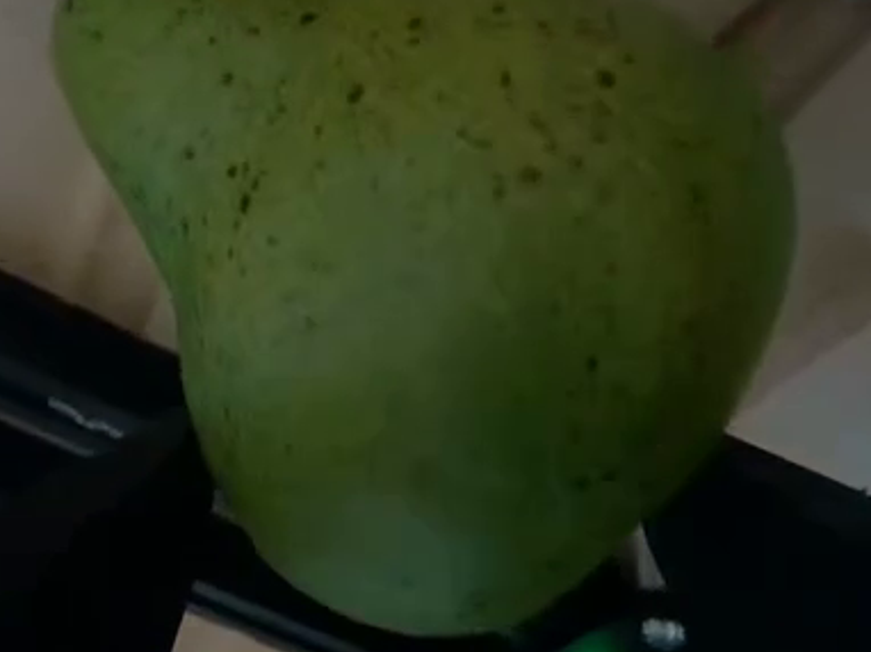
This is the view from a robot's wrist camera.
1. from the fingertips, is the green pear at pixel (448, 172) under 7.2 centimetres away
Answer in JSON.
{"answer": true}
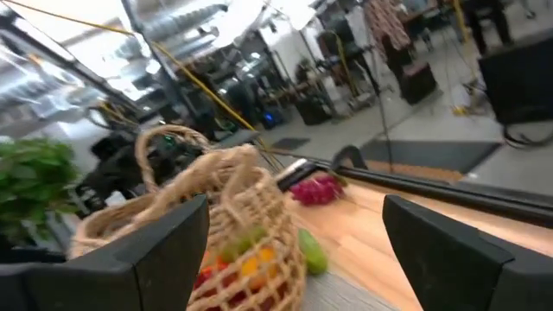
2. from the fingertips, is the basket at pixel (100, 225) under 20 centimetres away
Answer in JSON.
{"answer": false}
